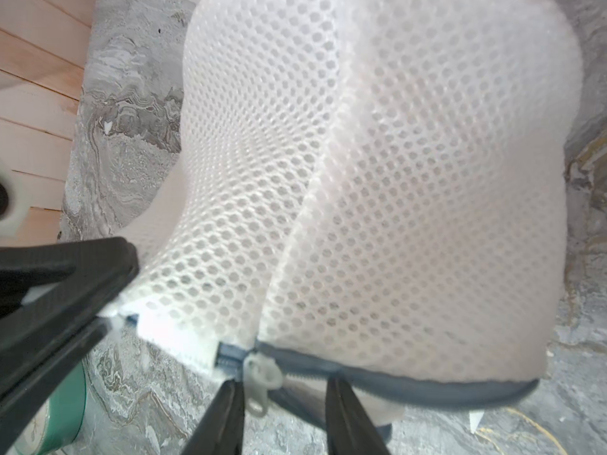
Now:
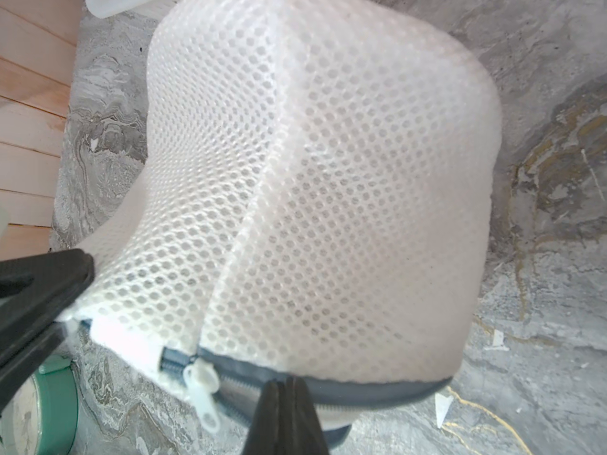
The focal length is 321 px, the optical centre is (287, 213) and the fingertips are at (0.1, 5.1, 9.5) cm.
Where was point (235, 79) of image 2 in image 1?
[289, 45]
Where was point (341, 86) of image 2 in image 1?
[415, 41]
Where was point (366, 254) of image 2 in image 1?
[435, 238]
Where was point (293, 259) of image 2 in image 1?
[359, 242]
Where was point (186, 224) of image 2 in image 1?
[240, 206]
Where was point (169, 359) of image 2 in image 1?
[226, 354]
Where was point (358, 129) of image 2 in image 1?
[431, 91]
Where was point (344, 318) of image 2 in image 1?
[416, 309]
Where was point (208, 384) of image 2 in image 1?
[269, 380]
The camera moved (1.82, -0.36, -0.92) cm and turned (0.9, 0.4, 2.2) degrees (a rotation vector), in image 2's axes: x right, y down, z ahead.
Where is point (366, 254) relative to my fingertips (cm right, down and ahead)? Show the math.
Match in image 1: (435, 238)
Lens distortion: small
Without the rotation = (435, 238) rotated by (-0.9, -0.4, -2.2) degrees = (433, 237)
Disparity in x = 433 - 366 = 67 px
Pixels from centre = 433 - 287 = 146 px
Depth = (focal length * move right - pixels from centre * move ahead) / disparity = (321 * 1.82 - 146 * (-0.92)) / 67 = (584.22 - (-134.32)) / 67 = 718.54 / 67 = 10.7 cm
Right of the camera = (x - centre x) * depth / focal length = (366 - 287) * 10.7 / 321 = 2.6 cm
Down from the camera = (y - centre y) * depth / focal length = (254 - 213) * 10.7 / 321 = 1.4 cm
From the fingertips = (right, down, depth) - fingertips = (2.6, 1.4, 10.7) - (0.1, 5.1, 9.5) = (2.5, -3.7, 1.2) cm
Between the fingers? no
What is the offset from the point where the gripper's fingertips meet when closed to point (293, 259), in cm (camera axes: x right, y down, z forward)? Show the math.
Match in image 1: (359, 242)
Lens distortion: small
Without the rotation = (359, 242) rotated by (-0.9, -0.4, -2.2) degrees = (358, 244)
Disparity in x = 358 - 293 = 65 px
Pixels from centre = 358 - 287 = 71 px
Depth = (focal length * move right - pixels from centre * move ahead) / disparity = (321 * 1.82 - 71 * (-0.92)) / 65 = (584.22 - (-65.32)) / 65 = 649.54 / 65 = 10.0 cm
Right of the camera = (x - centre x) * depth / focal length = (293 - 287) * 10.0 / 321 = 0.2 cm
Down from the camera = (y - centre y) * depth / focal length = (259 - 213) * 10.0 / 321 = 1.4 cm
From the fingertips = (right, down, depth) - fingertips = (0.2, 1.4, 10.0) - (0.1, 5.1, 9.5) = (0.1, -3.7, 0.5) cm
Between the fingers? no
